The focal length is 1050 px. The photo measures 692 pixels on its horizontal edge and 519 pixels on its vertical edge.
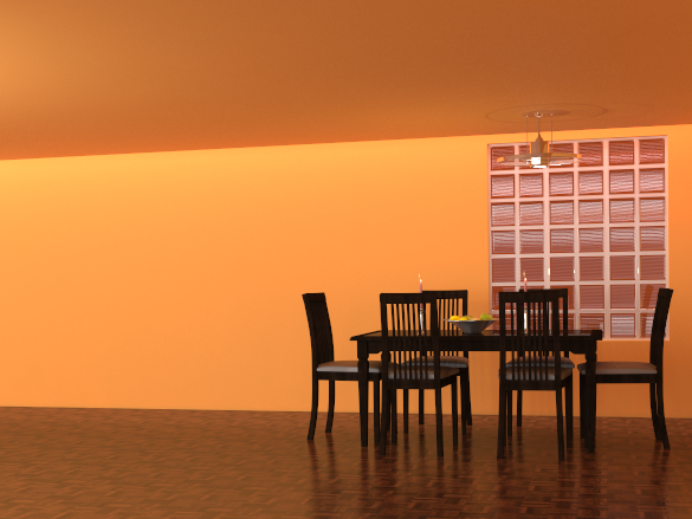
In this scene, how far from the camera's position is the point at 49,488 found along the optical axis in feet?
14.4

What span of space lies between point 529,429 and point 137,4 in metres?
3.65

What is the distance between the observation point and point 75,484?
4.48 m

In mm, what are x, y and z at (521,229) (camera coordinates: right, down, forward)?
(1099, -184, 6634)

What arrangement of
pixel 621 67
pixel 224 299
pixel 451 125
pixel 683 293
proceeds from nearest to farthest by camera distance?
pixel 621 67 < pixel 451 125 < pixel 683 293 < pixel 224 299

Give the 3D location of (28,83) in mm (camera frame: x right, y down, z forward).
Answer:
(-1334, -740, 4424)

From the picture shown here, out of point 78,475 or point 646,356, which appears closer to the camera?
point 78,475

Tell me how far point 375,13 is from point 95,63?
1.24 m

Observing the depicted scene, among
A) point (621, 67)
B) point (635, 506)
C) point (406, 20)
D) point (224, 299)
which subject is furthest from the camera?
point (224, 299)

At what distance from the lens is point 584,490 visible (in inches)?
166

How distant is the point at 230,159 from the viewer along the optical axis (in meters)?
7.10

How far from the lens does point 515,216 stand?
262 inches

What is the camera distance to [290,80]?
4.49 metres

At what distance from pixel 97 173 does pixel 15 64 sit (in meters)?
3.32

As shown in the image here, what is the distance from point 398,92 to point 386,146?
2.02m

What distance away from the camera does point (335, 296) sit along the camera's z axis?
6.91 meters

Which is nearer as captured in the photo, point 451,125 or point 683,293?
point 451,125

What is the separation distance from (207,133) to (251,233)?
1.22m

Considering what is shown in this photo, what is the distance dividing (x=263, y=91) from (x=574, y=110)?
1.69 metres

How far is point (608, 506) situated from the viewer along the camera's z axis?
154 inches

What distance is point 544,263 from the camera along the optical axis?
660 cm

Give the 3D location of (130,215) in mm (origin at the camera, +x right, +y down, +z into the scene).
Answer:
(-1494, -303, 7268)
